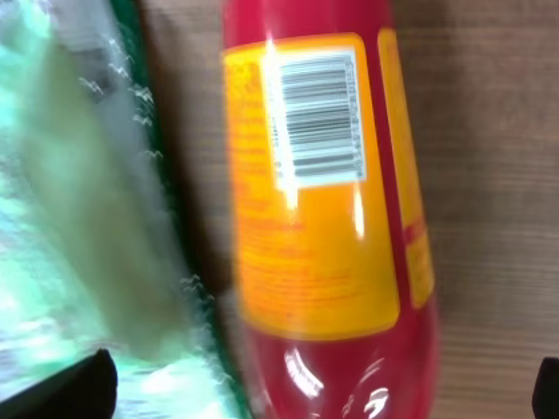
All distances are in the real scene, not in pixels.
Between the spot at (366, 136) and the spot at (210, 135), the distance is 2.9 inches.
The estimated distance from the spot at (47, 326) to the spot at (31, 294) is 0.5 inches.
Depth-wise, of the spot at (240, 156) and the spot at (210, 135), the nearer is the spot at (240, 156).
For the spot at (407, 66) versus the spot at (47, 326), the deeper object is the spot at (47, 326).
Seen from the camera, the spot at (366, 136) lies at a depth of 4.0 inches.
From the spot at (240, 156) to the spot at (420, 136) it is 2.6 inches.
